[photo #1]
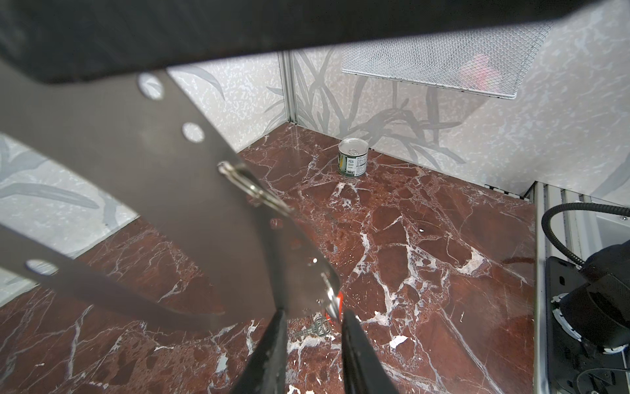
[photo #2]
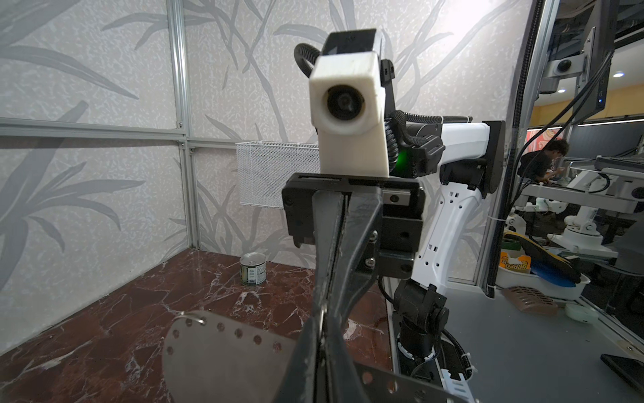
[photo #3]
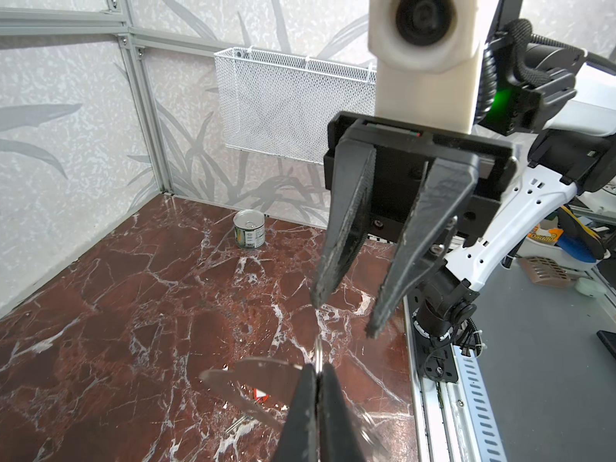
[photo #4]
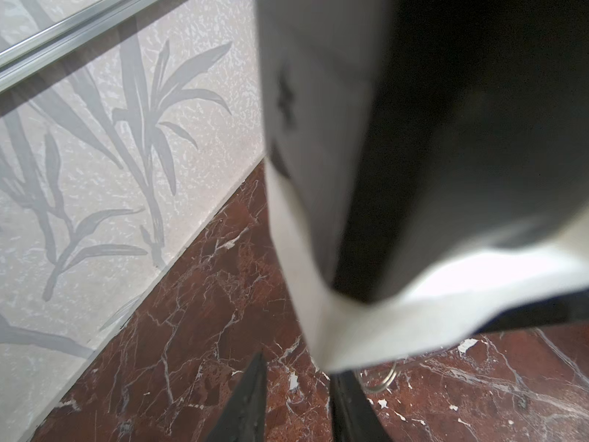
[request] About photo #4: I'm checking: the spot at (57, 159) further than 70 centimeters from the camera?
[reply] nope
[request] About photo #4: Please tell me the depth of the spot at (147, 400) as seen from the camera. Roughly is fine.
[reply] 42 centimeters
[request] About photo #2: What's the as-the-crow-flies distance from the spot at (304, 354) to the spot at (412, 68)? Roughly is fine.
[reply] 74 centimeters
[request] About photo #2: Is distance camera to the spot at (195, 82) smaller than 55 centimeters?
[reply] nope
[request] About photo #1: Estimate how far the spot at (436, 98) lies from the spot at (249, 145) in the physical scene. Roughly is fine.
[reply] 53 centimeters
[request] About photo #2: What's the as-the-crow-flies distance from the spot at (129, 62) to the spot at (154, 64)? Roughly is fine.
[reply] 8 centimeters
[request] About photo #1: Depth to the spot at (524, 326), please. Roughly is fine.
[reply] 32 centimeters
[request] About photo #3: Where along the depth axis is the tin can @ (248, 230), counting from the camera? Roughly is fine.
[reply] 61 centimeters
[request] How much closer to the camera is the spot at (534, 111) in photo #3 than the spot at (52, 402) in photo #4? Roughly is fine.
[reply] 28 centimeters
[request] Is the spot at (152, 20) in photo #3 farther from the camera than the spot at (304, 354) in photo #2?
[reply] yep
